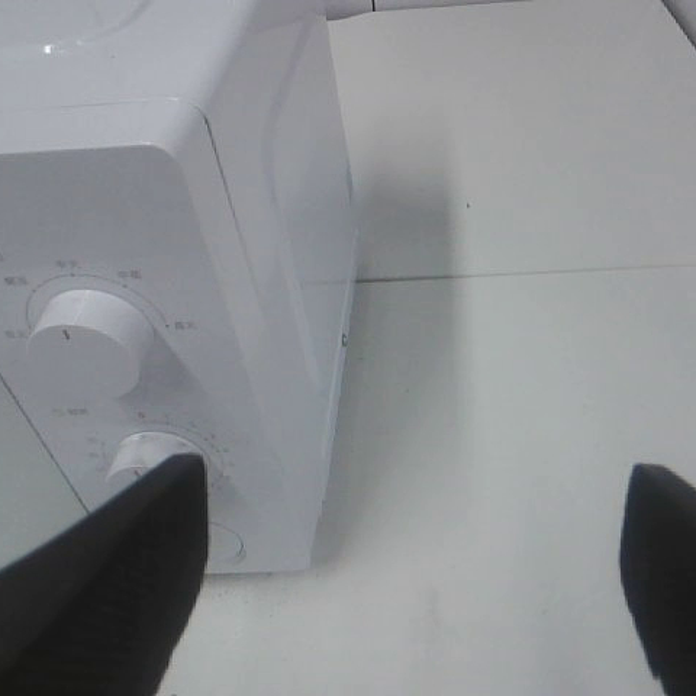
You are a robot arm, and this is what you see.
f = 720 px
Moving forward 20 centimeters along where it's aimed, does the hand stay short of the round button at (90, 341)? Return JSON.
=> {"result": false}
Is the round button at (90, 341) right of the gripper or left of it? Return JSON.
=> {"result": "left"}
